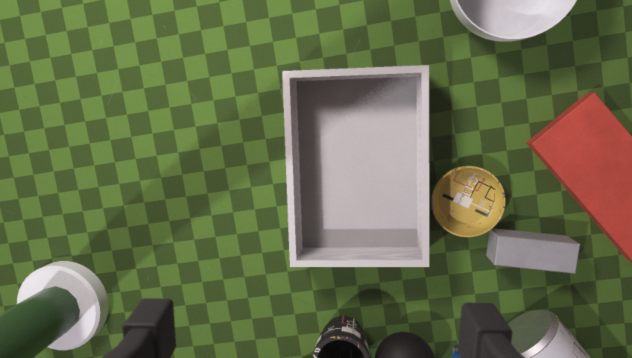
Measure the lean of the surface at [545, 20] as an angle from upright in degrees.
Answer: 11
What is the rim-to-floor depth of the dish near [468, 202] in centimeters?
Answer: 1.6
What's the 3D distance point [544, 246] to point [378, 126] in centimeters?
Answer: 18.2
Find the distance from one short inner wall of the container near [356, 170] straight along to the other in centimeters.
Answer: 16.0
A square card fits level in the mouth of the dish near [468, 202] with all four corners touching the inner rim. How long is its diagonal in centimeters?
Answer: 6.2
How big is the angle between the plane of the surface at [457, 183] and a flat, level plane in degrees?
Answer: 0
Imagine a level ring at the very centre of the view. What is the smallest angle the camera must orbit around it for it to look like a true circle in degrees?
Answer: 9
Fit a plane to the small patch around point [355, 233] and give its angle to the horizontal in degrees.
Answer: 0
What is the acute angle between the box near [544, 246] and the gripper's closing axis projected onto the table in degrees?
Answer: 4
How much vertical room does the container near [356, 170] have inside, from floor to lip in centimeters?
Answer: 4.4
